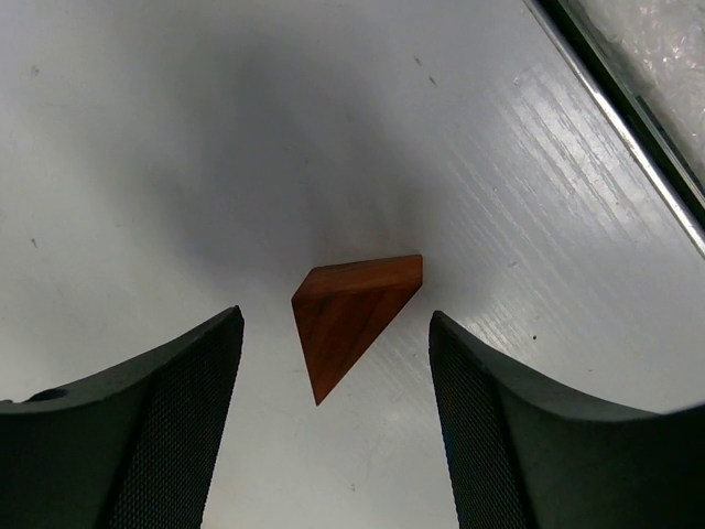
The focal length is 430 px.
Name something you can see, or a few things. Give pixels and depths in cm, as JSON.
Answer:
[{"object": "reddish-brown wedge", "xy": [355, 314], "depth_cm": 13.5}, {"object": "dark rail", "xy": [622, 99], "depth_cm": 12.9}]

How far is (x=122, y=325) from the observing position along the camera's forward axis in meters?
0.187

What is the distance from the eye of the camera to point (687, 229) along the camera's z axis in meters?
0.139

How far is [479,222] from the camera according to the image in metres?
0.149

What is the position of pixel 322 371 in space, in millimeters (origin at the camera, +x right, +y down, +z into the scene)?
(-10, 35, 145)

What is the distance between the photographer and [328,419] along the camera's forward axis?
0.618 ft

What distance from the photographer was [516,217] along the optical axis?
146 millimetres

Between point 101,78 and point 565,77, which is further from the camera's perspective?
point 101,78

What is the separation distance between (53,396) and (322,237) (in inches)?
3.92

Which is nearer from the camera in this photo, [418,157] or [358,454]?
[418,157]

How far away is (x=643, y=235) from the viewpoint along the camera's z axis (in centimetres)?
14.2

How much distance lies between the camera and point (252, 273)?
0.554ft

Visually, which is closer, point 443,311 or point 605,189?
point 605,189

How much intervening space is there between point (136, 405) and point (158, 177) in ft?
0.349

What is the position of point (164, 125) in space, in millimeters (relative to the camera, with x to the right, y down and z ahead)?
(-67, -51, 153)

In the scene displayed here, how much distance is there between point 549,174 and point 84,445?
14.1 cm

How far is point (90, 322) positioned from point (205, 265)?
0.216 ft

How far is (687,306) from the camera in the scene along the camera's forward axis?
148 mm
